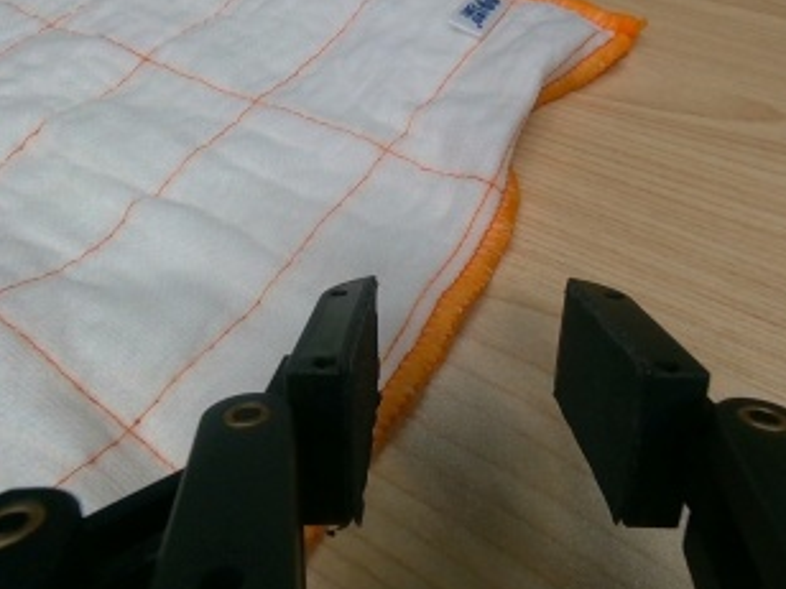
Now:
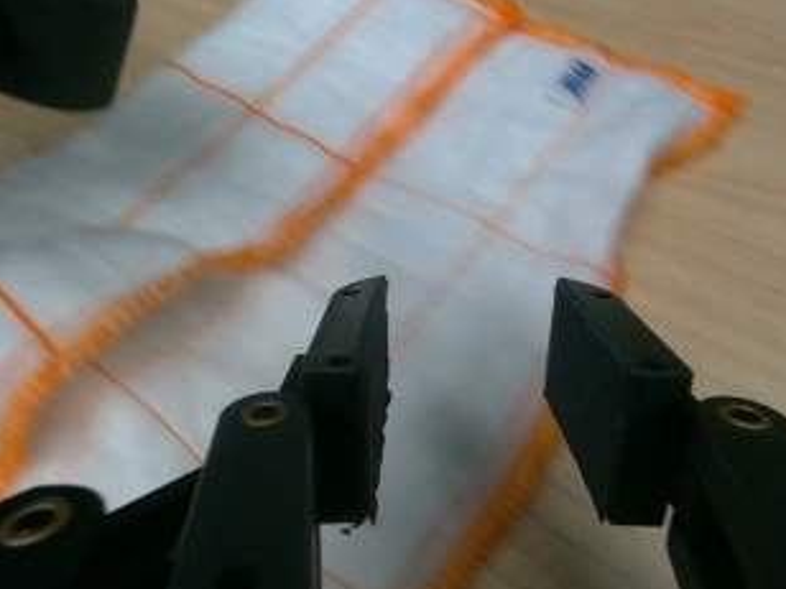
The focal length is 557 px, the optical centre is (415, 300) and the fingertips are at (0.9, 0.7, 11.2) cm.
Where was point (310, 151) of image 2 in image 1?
[203, 87]
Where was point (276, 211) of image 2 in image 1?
[159, 143]
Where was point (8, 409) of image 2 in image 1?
out of view
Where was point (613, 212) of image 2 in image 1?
[508, 131]
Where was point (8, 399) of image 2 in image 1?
out of view
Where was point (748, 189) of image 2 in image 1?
[644, 106]
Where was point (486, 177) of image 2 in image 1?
[383, 102]
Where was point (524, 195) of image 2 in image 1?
[420, 118]
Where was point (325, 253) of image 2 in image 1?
[213, 181]
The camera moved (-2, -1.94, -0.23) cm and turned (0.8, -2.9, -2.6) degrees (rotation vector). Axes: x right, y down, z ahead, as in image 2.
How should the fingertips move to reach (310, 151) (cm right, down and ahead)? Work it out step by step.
In image 1: (203, 87)
Lens distortion: small
Without the rotation = (203, 87) rotated by (-0.8, 2.9, 2.6) degrees = (245, 91)
Shift in x = 245 - 310 = -65 px
Pixels from centre = 245 - 415 = -170 px
Depth = (focal length * move right - pixels from centre * move ahead) / shift = (557 * (-2) - (-170) * (-0.23)) / (-65) = (-1114 - 39.1) / (-65) = -1153.1 / (-65) = 17.7 cm
Right of the camera = (x - centre x) * depth / focal length = (310 - 415) * 17.7 / 557 = -3.3 cm
Down from the camera = (y - centre y) * depth / focal length = (151 - 300) * 17.7 / 557 = -4.7 cm
From the fingertips = (right, down, depth) - fingertips = (-3.3, -4.7, 17.7) - (0.9, 0.7, 11.2) = (-4.2, -5.4, 6.5) cm
Is that point where the fingertips would close? no
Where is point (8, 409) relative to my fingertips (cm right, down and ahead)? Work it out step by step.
In image 1: out of view, so can't triangulate
Depth by eye ≈ 12.9 cm
Right of the camera = (x - centre x) * depth / focal length = (8 - 415) * 12.9 / 557 = -9.4 cm
Down from the camera = (y - centre y) * depth / focal length = (409 - 300) * 12.9 / 557 = 2.5 cm
From the fingertips = (right, down, depth) - fingertips = (-9.4, 2.5, 12.9) - (0.9, 0.7, 11.2) = (-10.3, 1.8, 1.7) cm
Is that point where the fingertips would close? no
